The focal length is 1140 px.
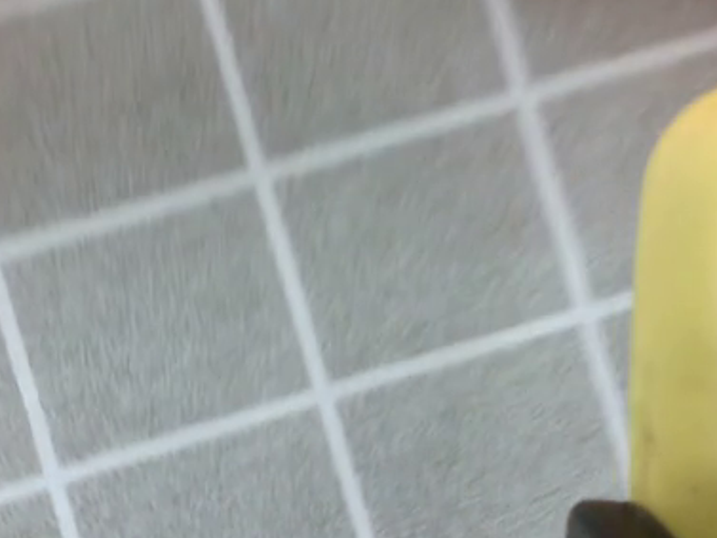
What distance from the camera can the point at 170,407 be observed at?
0.649ft

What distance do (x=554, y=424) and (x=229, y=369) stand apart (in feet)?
0.190

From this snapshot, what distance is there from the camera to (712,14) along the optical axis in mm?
212

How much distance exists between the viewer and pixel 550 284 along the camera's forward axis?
0.206 m

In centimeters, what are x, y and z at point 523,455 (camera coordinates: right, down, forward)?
(2.9, 3.3, 20.3)

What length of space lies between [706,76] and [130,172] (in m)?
0.103

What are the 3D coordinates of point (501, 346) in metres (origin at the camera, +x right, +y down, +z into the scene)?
(0.025, 0.014, 0.204)

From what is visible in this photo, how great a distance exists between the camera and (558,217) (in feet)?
0.679

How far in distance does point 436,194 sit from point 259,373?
1.75 inches

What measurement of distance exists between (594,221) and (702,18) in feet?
0.135

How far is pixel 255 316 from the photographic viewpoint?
0.200 m

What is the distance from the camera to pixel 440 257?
8.04 inches

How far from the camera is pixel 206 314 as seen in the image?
0.654 ft

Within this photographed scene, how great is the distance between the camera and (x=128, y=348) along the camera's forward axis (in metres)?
0.198

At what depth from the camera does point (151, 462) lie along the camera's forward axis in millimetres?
197

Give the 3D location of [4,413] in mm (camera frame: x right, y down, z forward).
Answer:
(-61, 25, 195)

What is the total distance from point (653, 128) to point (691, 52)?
0.015m
